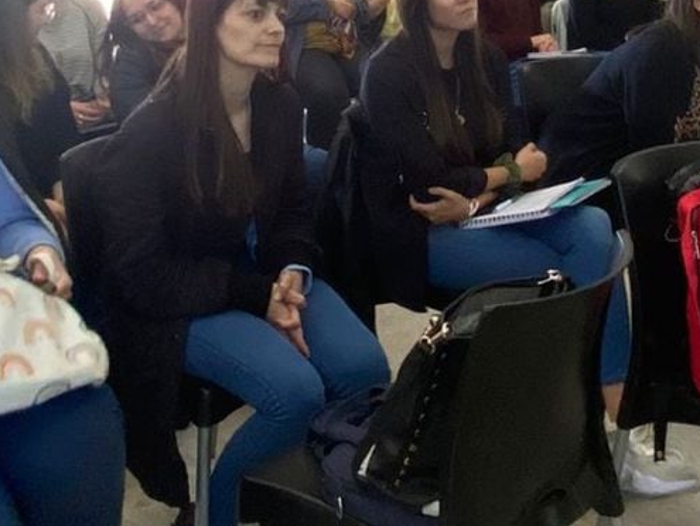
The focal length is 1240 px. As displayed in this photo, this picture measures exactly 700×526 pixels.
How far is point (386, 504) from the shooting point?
5.54 feet

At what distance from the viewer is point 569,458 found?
1774 mm

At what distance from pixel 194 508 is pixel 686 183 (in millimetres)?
1088

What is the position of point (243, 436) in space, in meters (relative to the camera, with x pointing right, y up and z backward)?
(-0.18, -0.30, -2.23)

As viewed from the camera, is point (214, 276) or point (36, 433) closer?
point (36, 433)

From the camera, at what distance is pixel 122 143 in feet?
7.44

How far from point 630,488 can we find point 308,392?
1006mm

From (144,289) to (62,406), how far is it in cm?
40

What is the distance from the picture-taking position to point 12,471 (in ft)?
5.93

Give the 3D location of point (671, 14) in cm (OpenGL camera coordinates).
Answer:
(85, 65, -320)

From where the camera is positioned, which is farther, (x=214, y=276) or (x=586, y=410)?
(x=214, y=276)

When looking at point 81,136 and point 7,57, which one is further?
point 81,136

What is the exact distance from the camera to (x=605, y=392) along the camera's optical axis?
2.71 meters

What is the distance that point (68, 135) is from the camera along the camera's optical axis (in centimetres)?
302

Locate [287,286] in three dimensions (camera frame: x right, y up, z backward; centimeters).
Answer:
(-12, -4, -235)

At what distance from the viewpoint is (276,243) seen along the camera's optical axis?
97.4 inches

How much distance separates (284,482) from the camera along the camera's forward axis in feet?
5.98

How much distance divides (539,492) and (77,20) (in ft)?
10.6

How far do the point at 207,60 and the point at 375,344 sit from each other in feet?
2.05

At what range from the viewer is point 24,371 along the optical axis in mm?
1736

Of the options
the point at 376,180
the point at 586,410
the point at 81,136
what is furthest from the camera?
the point at 81,136

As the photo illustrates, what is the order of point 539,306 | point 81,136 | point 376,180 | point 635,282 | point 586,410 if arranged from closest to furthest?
point 539,306 → point 586,410 → point 635,282 → point 376,180 → point 81,136

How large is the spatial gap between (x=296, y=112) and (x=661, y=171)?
2.43ft
